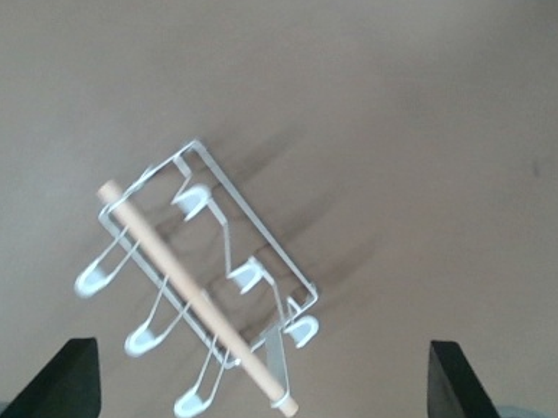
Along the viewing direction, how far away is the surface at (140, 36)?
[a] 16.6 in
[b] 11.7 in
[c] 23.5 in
c

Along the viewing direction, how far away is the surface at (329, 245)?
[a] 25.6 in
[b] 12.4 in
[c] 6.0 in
a

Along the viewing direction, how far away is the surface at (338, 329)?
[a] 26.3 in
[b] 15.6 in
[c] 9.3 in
a

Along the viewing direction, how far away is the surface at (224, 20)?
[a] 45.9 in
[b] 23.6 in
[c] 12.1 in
b

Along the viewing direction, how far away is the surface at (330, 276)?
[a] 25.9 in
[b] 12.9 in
a

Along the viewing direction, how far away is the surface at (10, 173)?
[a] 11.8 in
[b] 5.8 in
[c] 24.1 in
c

